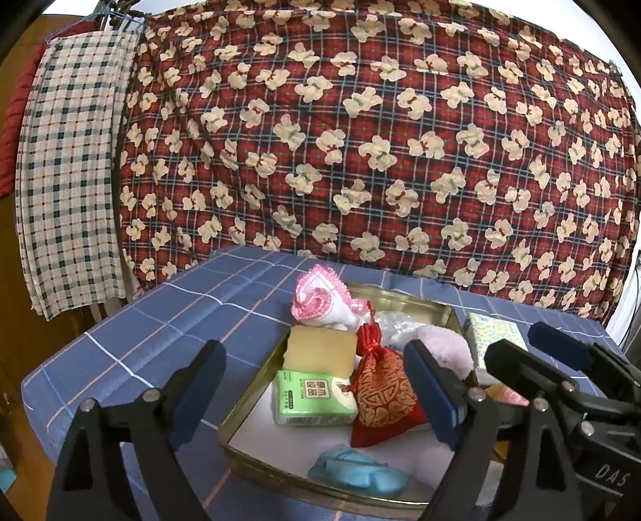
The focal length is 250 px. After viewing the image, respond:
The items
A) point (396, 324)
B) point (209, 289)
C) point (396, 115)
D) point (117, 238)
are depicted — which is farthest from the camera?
point (117, 238)

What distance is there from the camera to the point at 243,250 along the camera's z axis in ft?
1.943

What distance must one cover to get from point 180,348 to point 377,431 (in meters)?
0.231

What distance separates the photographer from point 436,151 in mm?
429

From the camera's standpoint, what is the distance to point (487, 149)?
0.397 meters

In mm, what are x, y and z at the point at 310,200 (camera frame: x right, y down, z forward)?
(-21, -127, 526)

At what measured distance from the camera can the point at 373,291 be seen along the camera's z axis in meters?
0.360

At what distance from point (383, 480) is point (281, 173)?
0.538m

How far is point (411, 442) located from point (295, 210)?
48.5 centimetres

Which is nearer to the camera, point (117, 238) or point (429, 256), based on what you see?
point (429, 256)

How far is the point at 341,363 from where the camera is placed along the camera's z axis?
0.694 ft

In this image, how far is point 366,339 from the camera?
0.227 meters

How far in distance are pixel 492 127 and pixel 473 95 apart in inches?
3.18

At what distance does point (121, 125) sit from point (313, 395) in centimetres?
93.7

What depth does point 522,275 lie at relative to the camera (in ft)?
1.574

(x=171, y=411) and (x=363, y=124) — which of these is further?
(x=363, y=124)

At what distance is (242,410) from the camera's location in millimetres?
164

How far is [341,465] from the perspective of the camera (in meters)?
0.132

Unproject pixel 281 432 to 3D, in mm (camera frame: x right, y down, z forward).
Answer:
(-32, 140, 170)

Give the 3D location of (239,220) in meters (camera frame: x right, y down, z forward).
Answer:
(-0.207, -0.105, 0.618)

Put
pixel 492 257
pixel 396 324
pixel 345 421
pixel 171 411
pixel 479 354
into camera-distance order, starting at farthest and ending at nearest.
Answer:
pixel 492 257
pixel 396 324
pixel 479 354
pixel 345 421
pixel 171 411

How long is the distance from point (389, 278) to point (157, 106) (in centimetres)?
82.3
